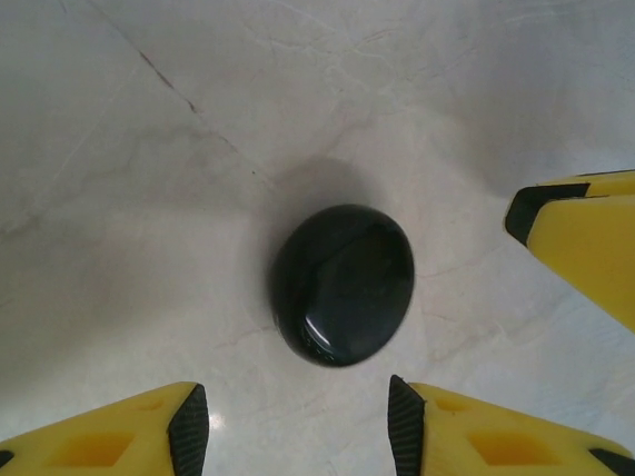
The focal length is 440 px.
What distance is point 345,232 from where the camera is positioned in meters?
0.120

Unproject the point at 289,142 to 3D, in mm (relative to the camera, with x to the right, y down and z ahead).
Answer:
(-8, -27, 123)

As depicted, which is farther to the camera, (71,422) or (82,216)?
(82,216)

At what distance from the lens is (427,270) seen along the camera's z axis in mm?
176

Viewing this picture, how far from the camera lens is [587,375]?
32.5cm

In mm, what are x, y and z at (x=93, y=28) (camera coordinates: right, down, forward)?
(-46, -43, 87)

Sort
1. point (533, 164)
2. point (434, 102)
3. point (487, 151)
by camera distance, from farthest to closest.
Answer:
1. point (533, 164)
2. point (487, 151)
3. point (434, 102)

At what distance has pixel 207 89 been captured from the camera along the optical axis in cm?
10.5

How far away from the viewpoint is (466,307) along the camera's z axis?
7.86 inches

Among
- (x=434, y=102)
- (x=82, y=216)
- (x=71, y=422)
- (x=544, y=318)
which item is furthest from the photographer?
(x=544, y=318)

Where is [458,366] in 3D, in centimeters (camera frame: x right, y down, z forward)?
(6.6, 6.0, 20.6)

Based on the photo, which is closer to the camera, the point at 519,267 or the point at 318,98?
the point at 318,98

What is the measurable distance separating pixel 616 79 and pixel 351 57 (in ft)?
0.655

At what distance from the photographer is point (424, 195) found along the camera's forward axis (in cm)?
16.5

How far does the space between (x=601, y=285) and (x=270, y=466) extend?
4.42 inches

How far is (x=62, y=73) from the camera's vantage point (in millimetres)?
85

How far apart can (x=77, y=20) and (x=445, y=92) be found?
12.1cm

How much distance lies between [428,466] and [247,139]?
85 millimetres

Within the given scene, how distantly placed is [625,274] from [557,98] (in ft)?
0.459

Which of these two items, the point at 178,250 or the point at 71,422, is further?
the point at 178,250

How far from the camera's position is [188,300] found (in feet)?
0.371

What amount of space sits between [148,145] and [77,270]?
33 mm

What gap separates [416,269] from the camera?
17.1 cm
